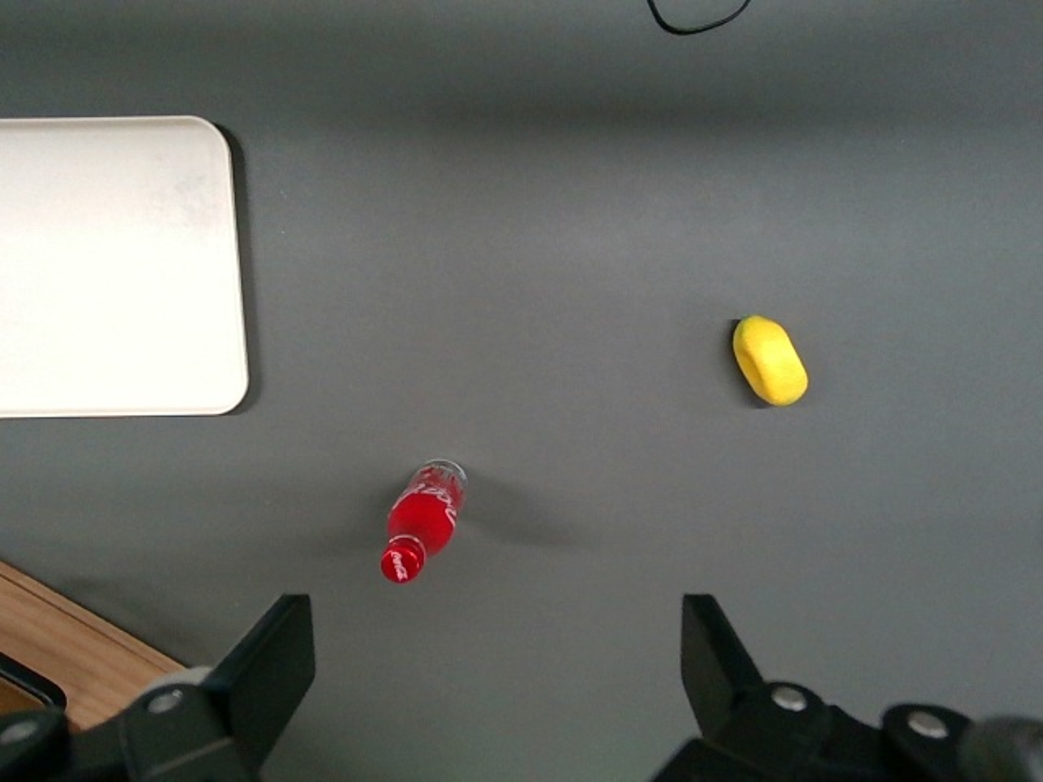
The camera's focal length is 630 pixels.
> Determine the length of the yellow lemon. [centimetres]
It's 8.7 centimeters long.
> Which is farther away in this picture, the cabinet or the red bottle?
The cabinet is the farther one.
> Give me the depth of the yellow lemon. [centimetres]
Approximately 54.4 centimeters.
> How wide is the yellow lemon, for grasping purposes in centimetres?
5.3 centimeters wide.
